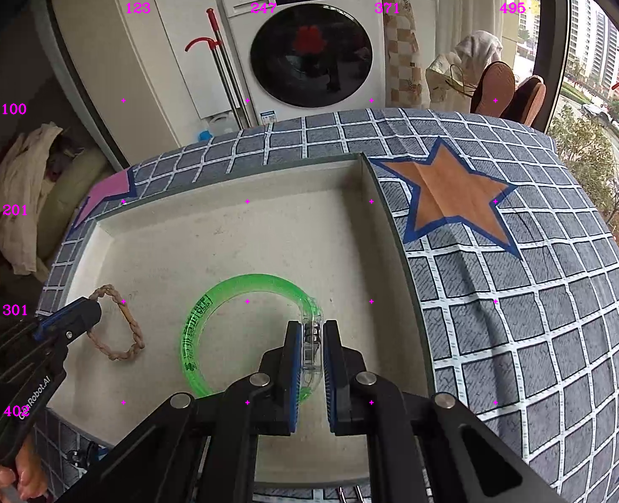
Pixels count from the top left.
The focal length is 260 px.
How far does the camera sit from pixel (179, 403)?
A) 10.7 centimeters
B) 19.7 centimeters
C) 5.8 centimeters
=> C) 5.8 centimeters
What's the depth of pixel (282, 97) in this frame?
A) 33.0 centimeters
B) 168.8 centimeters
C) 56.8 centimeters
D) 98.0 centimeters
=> D) 98.0 centimeters
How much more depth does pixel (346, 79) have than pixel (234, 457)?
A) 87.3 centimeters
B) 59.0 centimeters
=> A) 87.3 centimeters
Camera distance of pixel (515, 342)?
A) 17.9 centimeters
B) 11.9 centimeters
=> B) 11.9 centimeters
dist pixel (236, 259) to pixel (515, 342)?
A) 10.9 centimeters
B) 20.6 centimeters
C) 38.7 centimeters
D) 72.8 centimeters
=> B) 20.6 centimeters
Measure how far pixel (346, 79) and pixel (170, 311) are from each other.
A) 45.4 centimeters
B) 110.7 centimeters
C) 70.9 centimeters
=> B) 110.7 centimeters
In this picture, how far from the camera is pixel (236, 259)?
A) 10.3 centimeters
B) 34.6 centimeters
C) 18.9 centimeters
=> C) 18.9 centimeters
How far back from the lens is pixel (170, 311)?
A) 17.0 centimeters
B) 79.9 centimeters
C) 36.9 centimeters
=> A) 17.0 centimeters
